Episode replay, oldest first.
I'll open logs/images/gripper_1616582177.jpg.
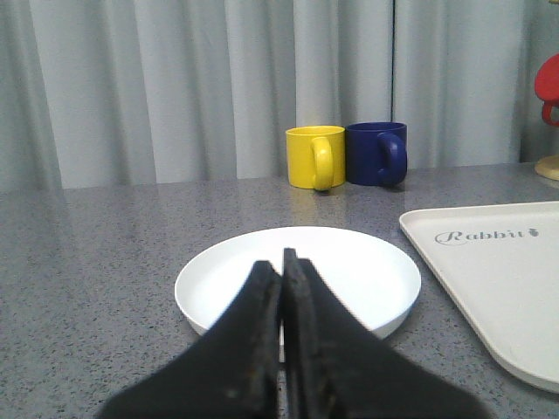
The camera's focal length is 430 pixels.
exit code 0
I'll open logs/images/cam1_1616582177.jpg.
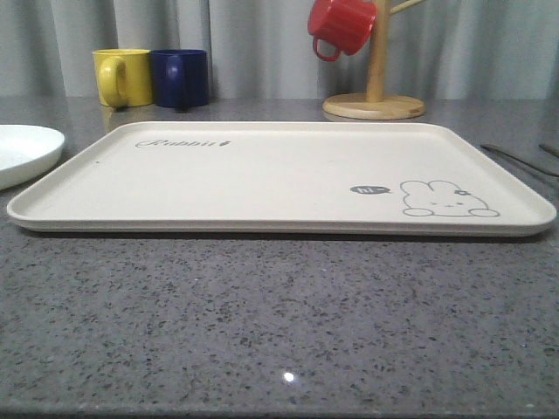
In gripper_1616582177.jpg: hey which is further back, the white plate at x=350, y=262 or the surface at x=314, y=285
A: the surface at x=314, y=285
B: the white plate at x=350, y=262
B
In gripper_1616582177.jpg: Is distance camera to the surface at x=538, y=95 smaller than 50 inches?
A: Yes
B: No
A
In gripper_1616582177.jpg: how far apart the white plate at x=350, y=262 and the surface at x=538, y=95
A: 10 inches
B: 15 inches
B
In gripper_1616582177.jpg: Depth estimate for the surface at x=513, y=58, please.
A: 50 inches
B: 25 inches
B
